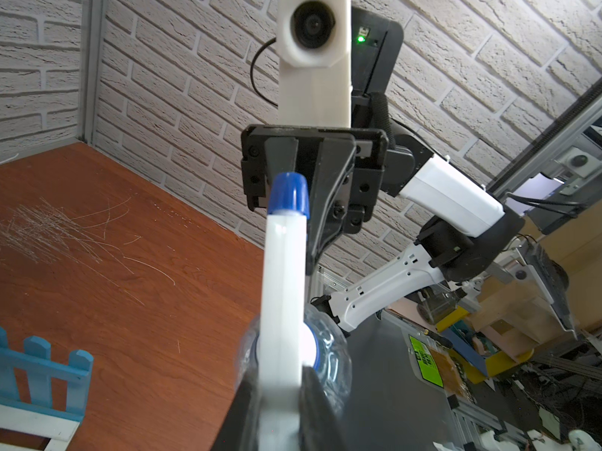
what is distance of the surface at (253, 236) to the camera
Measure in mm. Roughly 805 mm.
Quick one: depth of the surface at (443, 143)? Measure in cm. Roughly 63.8 cm.
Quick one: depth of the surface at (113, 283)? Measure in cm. Roughly 45.2 cm.
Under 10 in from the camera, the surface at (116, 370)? No.
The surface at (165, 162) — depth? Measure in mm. Roughly 727 mm.
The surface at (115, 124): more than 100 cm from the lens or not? No.
